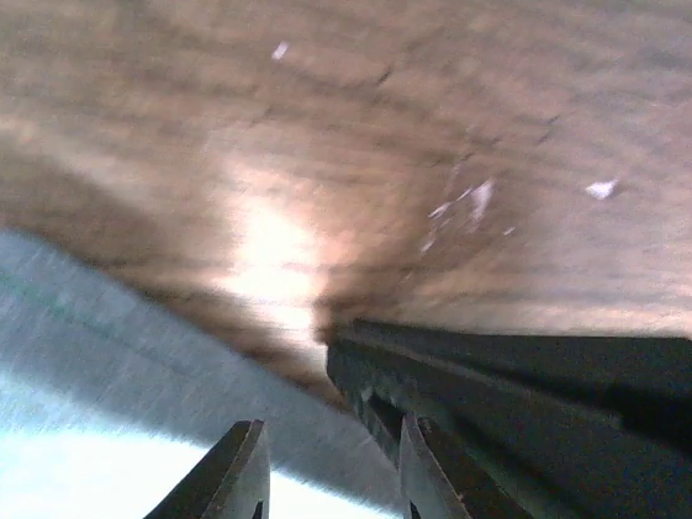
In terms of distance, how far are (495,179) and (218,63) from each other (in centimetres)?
7.1

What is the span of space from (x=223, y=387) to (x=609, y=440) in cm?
7.8

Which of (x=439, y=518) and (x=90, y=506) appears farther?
(x=90, y=506)

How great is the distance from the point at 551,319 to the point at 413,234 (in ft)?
0.211

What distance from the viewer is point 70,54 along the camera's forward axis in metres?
0.083

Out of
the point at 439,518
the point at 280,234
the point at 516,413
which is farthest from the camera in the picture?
the point at 280,234

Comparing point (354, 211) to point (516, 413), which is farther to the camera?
point (354, 211)

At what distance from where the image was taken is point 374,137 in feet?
0.351

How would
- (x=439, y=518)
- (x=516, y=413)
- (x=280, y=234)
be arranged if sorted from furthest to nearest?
(x=280, y=234) → (x=516, y=413) → (x=439, y=518)

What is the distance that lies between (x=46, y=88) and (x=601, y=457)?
114 mm

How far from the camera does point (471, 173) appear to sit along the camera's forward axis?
11.9 cm

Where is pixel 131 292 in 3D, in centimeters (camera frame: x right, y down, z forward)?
(-4.9, 0.8, 10.9)

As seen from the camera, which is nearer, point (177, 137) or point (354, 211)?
point (177, 137)

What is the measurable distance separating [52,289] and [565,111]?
119 mm

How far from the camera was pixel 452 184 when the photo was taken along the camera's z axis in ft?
0.391

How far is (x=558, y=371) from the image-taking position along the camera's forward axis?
3.84 inches

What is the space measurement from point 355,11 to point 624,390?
0.087m

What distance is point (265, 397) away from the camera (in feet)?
0.397

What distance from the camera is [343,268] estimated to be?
0.405 feet

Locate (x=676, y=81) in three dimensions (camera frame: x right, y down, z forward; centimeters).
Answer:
(8.2, -4.4, 12.1)

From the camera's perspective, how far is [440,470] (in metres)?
0.068

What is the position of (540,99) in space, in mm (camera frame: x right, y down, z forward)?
(45, -37, 113)

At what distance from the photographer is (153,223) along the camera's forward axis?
0.103 metres
